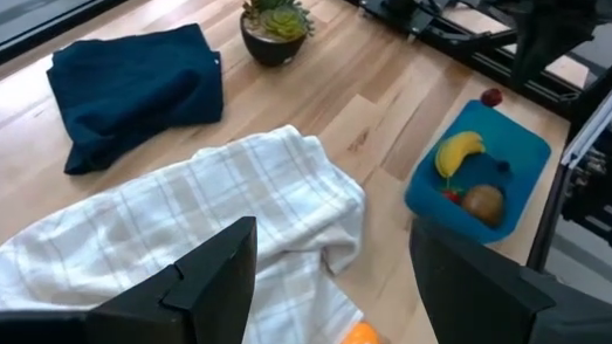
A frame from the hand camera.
depth check: the surface at (368,116) beyond the surface at (421,167)?
=> yes
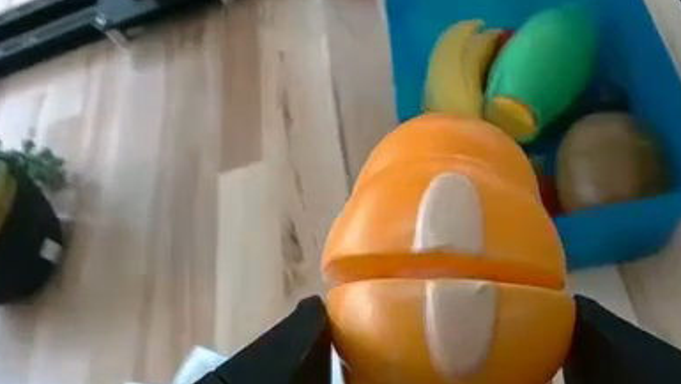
depth check: the surface at (99,126) beyond the surface at (237,137)?
=> yes
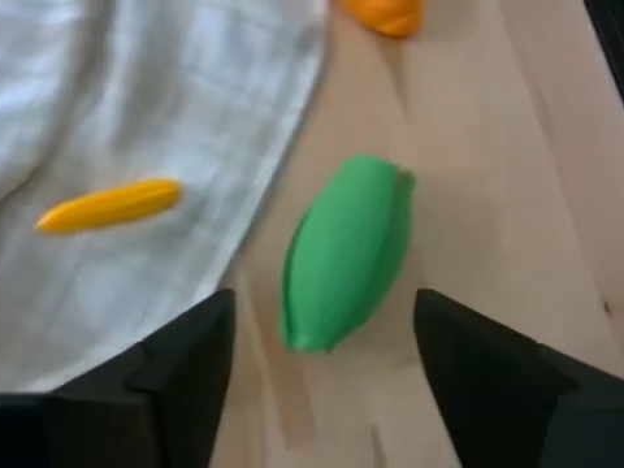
depth check: the surface at (285,173) beyond the surface at (401,187)?
=> yes
